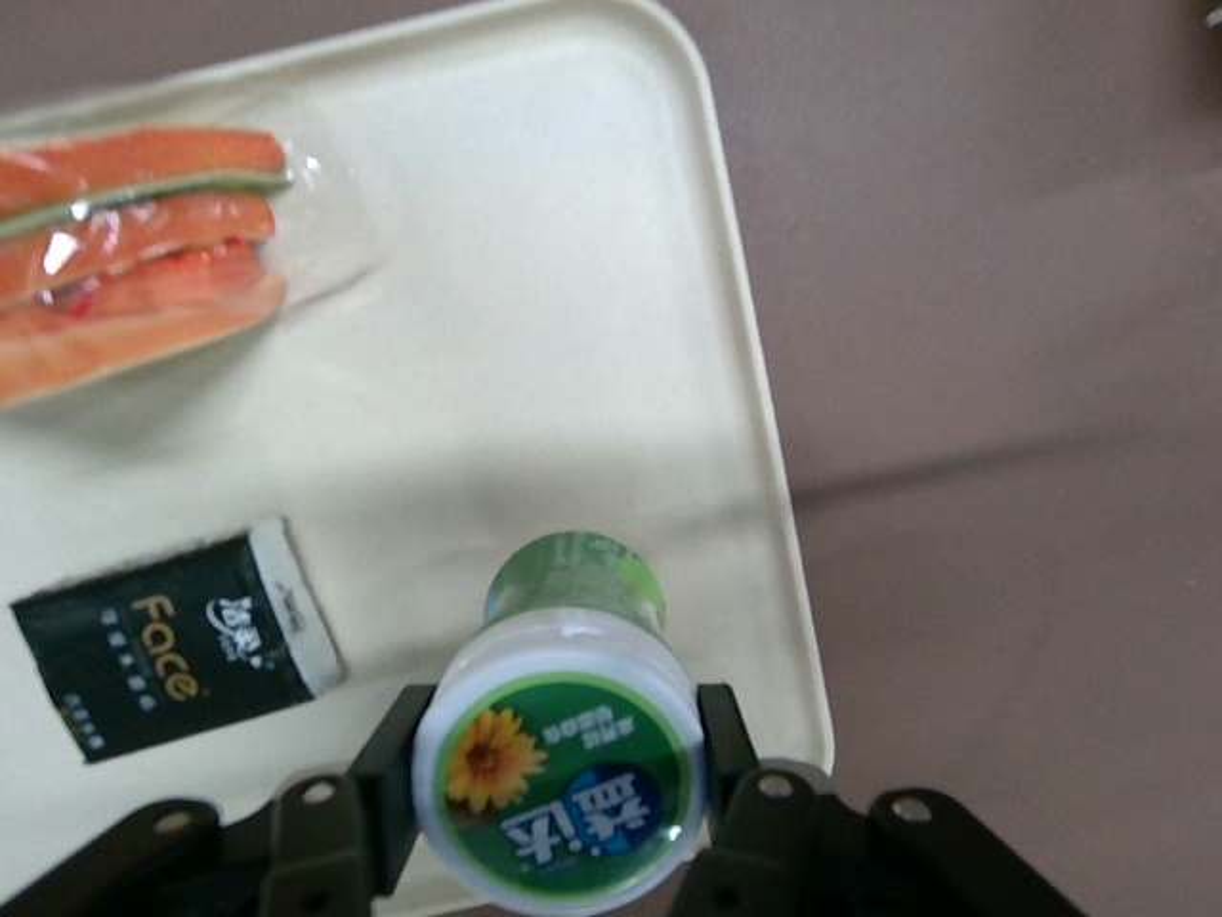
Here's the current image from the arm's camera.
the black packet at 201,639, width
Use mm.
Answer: Approximately 52 millimeters.
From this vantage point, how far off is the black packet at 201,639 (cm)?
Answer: Its depth is about 21.1 centimeters.
